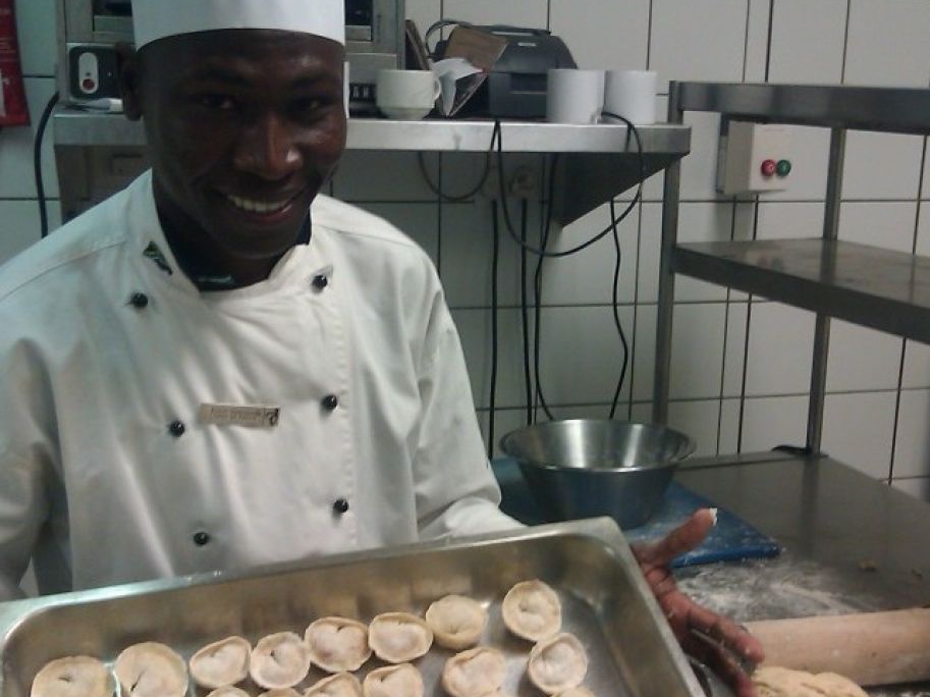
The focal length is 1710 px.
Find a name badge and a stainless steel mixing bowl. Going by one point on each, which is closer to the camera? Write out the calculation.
Name badge: pixel (240, 416), depth ≈ 177.0 cm
Stainless steel mixing bowl: pixel (598, 468), depth ≈ 231.7 cm
Depths: 177.0 < 231.7
Closer: name badge
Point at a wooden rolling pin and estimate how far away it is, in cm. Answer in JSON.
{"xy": [893, 644], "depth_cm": 191.8}
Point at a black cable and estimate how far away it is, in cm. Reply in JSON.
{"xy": [41, 163], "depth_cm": 240.4}
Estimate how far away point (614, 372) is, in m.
2.831
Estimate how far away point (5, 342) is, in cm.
168.7
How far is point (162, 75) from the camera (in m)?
1.631
